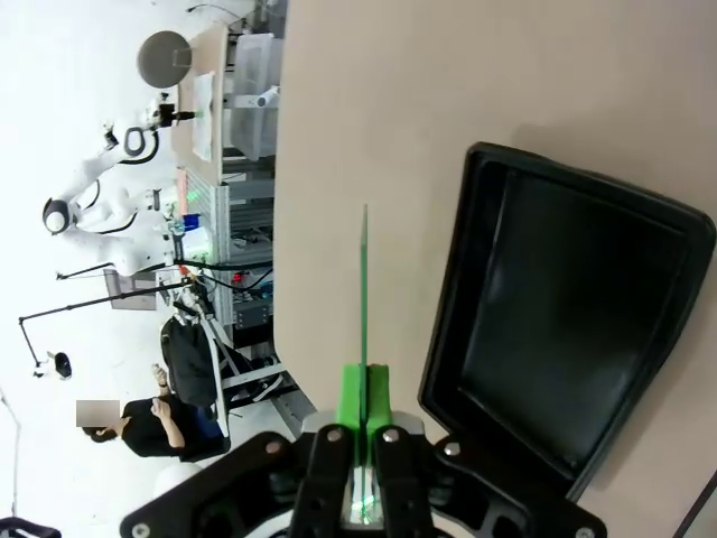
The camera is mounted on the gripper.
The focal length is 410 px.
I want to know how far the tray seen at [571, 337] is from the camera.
20.4 cm.
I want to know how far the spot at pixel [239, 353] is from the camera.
266.1 cm.
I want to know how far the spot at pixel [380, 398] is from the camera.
12.9 cm.
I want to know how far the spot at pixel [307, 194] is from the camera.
44.7 cm.
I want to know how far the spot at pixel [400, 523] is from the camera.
7.5 cm.
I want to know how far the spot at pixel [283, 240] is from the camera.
52.3 cm.
